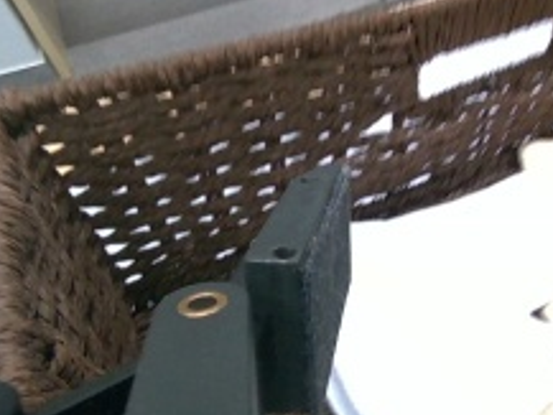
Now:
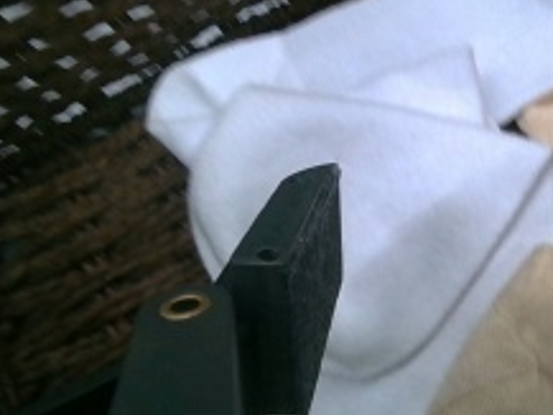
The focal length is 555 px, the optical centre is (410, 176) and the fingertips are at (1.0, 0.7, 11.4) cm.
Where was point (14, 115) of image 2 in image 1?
[190, 241]
